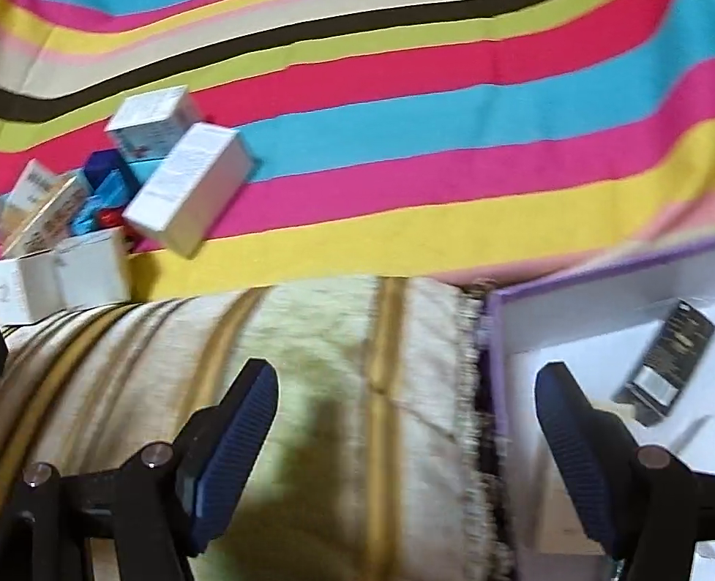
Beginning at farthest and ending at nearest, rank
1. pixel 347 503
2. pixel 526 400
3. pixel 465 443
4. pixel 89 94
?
1. pixel 89 94
2. pixel 526 400
3. pixel 465 443
4. pixel 347 503

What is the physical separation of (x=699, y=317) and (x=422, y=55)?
0.292m

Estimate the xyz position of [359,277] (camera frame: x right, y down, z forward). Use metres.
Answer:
(0.001, -0.006, 0.221)

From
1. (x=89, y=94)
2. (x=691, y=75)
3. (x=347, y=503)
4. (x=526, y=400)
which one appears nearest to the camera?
(x=347, y=503)

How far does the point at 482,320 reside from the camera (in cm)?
21.5

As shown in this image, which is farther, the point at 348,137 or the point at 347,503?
the point at 348,137

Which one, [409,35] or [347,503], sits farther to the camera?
[409,35]

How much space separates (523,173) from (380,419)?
0.178 m

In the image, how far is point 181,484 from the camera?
0.238 feet

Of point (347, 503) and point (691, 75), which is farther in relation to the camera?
point (691, 75)

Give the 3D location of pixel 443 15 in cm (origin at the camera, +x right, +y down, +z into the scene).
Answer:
(7.4, -25.1, 35.1)

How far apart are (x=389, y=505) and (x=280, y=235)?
0.176 m

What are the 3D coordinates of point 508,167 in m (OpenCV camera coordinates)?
(0.091, -0.074, 0.255)

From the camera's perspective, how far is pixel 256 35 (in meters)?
0.390

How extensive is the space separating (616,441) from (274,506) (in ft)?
0.309

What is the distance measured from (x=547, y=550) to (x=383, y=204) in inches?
8.67

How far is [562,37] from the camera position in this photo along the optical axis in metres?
0.293

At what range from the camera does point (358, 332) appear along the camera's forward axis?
7.05 inches

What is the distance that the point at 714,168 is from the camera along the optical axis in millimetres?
190

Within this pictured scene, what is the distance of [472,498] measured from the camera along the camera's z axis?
14.6cm

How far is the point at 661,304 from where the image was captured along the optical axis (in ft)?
0.864

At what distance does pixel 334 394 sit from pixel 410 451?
1.28 inches

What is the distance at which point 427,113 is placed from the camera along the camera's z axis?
290 mm
